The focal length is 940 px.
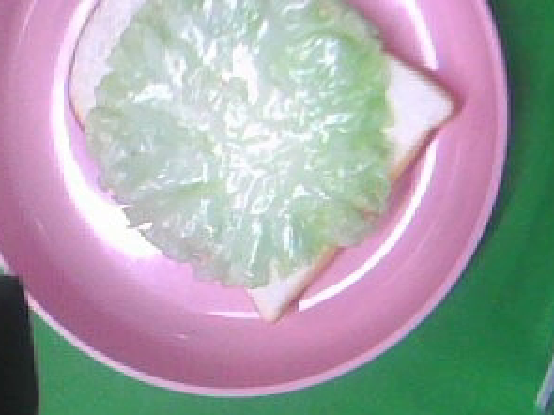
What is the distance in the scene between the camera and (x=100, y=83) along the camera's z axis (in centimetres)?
36.0

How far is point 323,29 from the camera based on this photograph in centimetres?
33.8

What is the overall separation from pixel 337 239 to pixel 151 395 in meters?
0.106

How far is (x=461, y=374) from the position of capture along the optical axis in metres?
0.373

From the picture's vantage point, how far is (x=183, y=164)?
0.355 metres

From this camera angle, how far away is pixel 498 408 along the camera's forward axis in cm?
37.2

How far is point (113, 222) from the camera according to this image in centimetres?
38.2

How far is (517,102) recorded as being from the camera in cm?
35.7

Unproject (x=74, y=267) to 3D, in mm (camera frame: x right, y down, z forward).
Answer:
(-80, 23, 380)

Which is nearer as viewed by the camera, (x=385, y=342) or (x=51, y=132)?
(x=385, y=342)

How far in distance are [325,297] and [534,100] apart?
11.1 centimetres

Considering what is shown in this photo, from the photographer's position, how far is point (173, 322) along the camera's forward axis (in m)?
0.378

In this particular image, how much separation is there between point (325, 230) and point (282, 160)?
3.0cm

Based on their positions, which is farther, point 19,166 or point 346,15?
point 19,166

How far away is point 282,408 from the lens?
0.386 meters

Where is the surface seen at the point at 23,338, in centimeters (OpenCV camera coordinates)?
(-3.1, 1.6, 12.1)

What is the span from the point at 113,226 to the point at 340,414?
0.116m

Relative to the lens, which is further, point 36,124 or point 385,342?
point 36,124

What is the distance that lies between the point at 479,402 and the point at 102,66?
195mm

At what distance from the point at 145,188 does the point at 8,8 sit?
0.294 feet

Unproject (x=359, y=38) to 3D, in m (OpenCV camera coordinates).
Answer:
(0.030, -0.062, 0.338)
